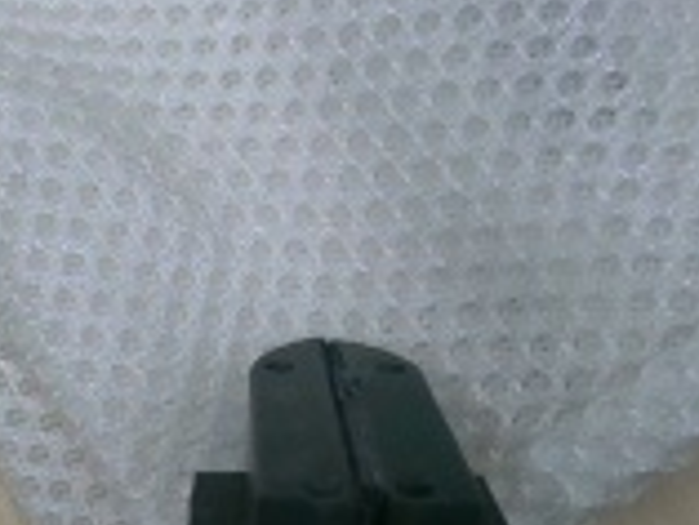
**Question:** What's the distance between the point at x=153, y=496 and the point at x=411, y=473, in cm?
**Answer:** 3.6 cm.

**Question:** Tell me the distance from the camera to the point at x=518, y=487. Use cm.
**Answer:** 9.8 cm.

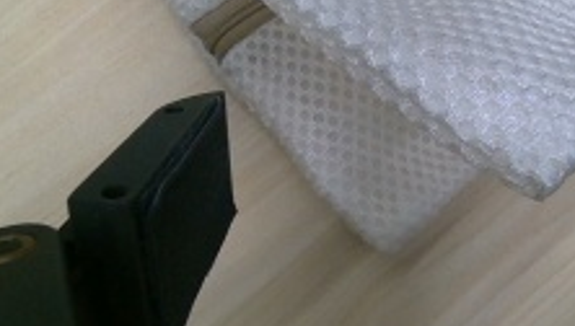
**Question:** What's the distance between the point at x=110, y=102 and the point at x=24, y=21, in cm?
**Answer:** 3.5 cm.

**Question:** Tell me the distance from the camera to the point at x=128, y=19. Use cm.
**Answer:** 17.3 cm.

